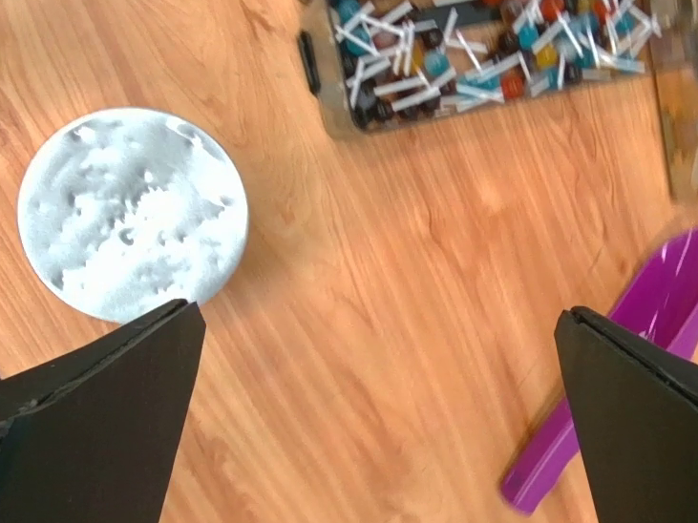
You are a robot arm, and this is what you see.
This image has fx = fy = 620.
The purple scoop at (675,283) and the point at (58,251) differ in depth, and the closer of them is the point at (58,251).
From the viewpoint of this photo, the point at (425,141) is 376 mm away.
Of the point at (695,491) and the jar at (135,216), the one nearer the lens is the point at (695,491).
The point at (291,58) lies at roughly 349 mm from the camera.
